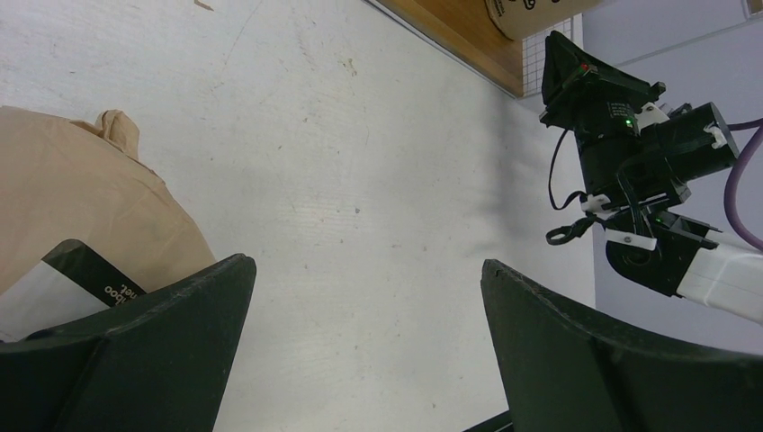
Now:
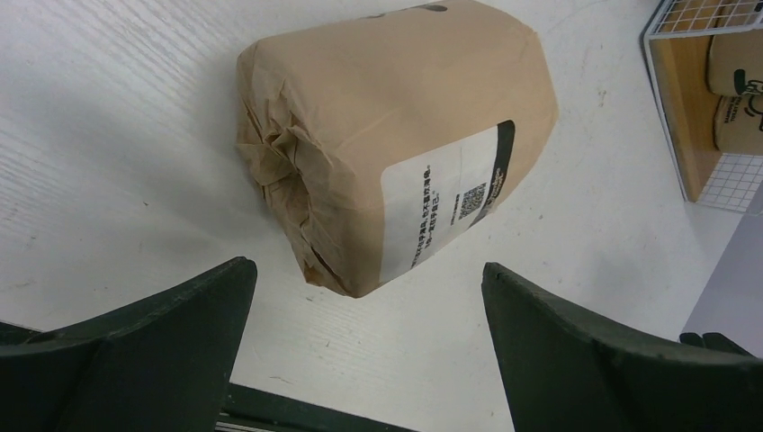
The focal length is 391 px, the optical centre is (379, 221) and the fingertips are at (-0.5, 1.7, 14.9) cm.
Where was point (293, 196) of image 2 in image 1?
out of view
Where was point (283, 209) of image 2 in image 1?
out of view
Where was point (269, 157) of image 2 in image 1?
out of view
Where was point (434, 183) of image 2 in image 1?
out of view
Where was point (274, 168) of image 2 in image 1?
out of view
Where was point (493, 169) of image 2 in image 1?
[96, 293]
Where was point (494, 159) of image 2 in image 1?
[79, 287]
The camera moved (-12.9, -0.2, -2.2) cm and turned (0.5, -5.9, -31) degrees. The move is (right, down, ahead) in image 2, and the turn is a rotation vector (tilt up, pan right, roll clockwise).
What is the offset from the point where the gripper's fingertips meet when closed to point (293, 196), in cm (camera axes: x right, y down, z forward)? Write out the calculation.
In image 1: out of view, so can't triangulate
Depth ≈ 17.6 cm
Right of the camera = (x - centre x) · depth / focal length = (293 - 379) · 17.6 / 391 = -3.9 cm
Down from the camera = (y - centre y) · depth / focal length = (196 - 221) · 17.6 / 391 = -1.1 cm
From the fingertips = (right, down, depth) - fingertips = (-3.9, -1.1, 17.6) - (-0.5, 1.7, 14.9) = (-3.4, -2.8, 2.7) cm
If I closed now, would that point be between the fingertips? no
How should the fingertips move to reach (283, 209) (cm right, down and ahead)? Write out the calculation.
In image 1: out of view, so can't triangulate
Depth ≈ 17.9 cm
Right of the camera = (x - centre x) · depth / focal length = (283 - 379) · 17.9 / 391 = -4.4 cm
Down from the camera = (y - centre y) · depth / focal length = (209 - 221) · 17.9 / 391 = -0.5 cm
From the fingertips = (right, down, depth) - fingertips = (-4.4, -0.5, 17.9) - (-0.5, 1.7, 14.9) = (-3.9, -2.2, 3.0) cm
If I closed now, would that point be between the fingertips? no
